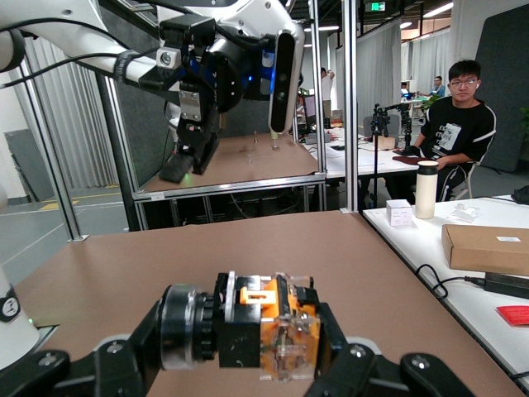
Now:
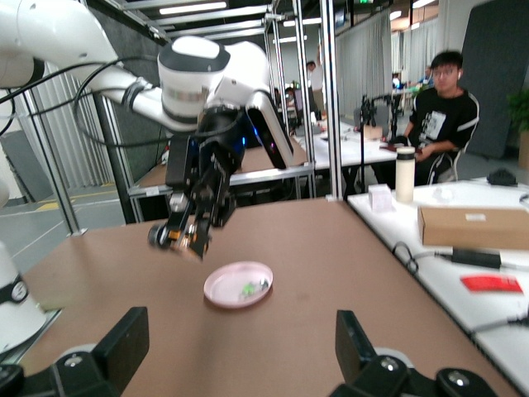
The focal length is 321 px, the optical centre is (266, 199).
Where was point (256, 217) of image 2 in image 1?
[267, 229]
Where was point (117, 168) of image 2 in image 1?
[123, 171]
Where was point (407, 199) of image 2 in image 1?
[428, 215]
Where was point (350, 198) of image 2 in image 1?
[365, 211]
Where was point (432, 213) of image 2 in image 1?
[460, 233]
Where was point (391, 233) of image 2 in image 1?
[413, 253]
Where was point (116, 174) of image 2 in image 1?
[120, 176]
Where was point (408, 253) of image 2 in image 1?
[435, 277]
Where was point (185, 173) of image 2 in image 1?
moved
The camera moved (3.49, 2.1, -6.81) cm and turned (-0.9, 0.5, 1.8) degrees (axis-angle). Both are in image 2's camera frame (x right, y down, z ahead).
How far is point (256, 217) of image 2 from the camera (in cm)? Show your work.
Same point in image 1: (267, 229)
Lens distortion: small
Corrected for the turn = (267, 229) rotated by (0.9, -0.5, -1.8) degrees = (265, 224)
Shift in x = 265 - 256 = 9 px, too small to triangulate
Estimated depth ≈ 131.8 cm
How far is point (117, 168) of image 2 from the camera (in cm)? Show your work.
Same point in image 1: (123, 171)
Lens distortion: small
Corrected for the turn = (123, 171) rotated by (0.9, -0.5, -1.8) degrees = (119, 170)
Shift in x = 119 - 117 = 2 px, too small to triangulate
Estimated depth ≈ 189.9 cm
